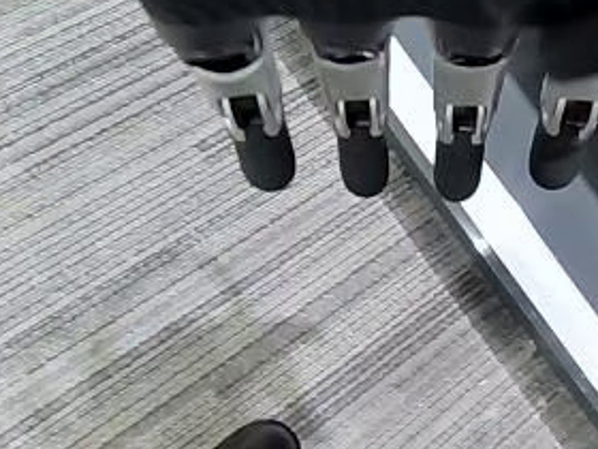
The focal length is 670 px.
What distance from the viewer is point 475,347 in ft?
1.986

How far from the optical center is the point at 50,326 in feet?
1.957

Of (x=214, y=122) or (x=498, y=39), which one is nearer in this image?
(x=498, y=39)

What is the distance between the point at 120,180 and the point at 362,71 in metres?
0.503

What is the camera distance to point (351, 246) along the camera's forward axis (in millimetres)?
624

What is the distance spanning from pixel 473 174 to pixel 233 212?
463 millimetres

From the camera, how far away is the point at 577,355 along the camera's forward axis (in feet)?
1.519

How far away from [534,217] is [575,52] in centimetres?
44.1

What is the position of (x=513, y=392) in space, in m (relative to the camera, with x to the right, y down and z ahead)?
(0.203, 0.161, 0.597)

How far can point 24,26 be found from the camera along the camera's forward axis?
25.95 inches

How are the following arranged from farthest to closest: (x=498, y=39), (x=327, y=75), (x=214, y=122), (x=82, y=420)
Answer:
1. (x=214, y=122)
2. (x=82, y=420)
3. (x=327, y=75)
4. (x=498, y=39)

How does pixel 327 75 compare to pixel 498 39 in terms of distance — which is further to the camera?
pixel 327 75

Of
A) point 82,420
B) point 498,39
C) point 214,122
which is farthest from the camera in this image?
point 214,122

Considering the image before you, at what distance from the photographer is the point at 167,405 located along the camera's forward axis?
0.584 metres

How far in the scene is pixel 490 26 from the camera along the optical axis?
0.100 meters

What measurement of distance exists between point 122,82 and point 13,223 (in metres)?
0.153

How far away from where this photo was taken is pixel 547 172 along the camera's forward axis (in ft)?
0.604

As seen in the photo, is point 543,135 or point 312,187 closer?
point 543,135

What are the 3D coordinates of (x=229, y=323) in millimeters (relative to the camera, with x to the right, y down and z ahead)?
(-59, 88, 602)

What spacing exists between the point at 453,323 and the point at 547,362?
0.096m

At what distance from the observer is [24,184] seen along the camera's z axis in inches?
24.56

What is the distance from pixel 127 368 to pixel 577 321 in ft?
1.225

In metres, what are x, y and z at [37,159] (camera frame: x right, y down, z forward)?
(-0.214, -0.052, 0.630)
